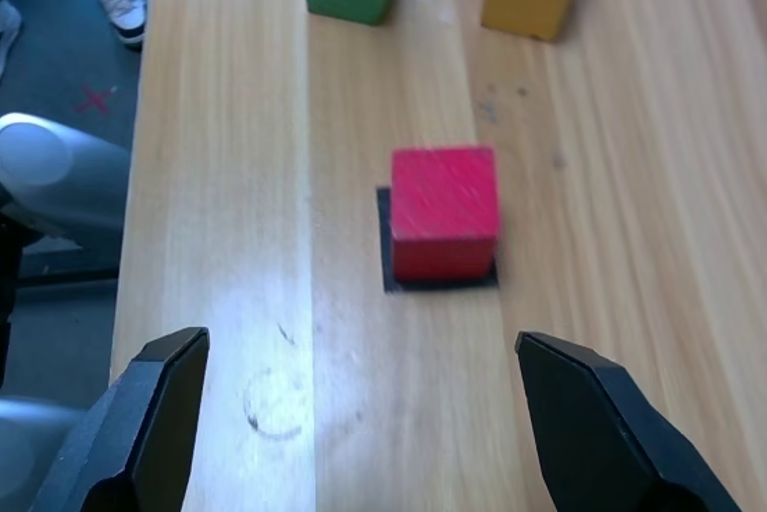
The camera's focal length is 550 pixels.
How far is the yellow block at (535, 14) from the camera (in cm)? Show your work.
Physical size ≈ 3.9 cm
Edges: (482, 14), (566, 14)
Size in the image = 566 - 482 = 84 px
Depth = focal length * physical size / size in the image = 550 * 3.9 / 84 = 25.5 cm
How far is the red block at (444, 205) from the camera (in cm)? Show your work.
Physical size ≈ 5.3 cm
Edges: (443, 149), (447, 279)
Size in the image = sqrt((447 - 443)^2 + (279 - 149)^2) = 130 px
Depth = focal length * physical size / size in the image = 550 * 5.3 / 130 = 22.4 cm
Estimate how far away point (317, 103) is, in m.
0.28
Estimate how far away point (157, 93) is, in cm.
29.1
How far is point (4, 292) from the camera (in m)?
0.42
